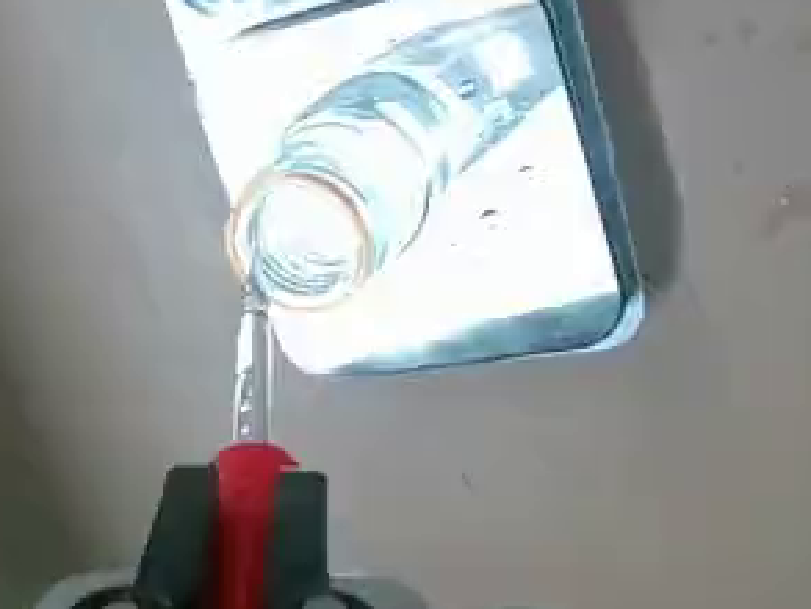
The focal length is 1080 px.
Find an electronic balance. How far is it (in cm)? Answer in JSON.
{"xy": [372, 1], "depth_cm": 37.6}
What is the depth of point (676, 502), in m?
0.432
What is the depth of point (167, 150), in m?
0.452
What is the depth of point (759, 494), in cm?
41.9
